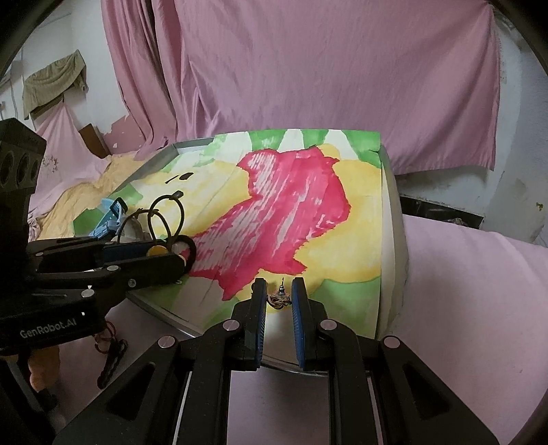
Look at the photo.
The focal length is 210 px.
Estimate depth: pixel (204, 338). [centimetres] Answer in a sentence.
Pixel (204, 338) is at a depth of 6.9 cm.
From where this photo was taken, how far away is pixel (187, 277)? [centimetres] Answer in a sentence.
From the look of it, pixel (187, 277) is 16.0 cm from the camera.
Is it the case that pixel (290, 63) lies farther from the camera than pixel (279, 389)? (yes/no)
Yes
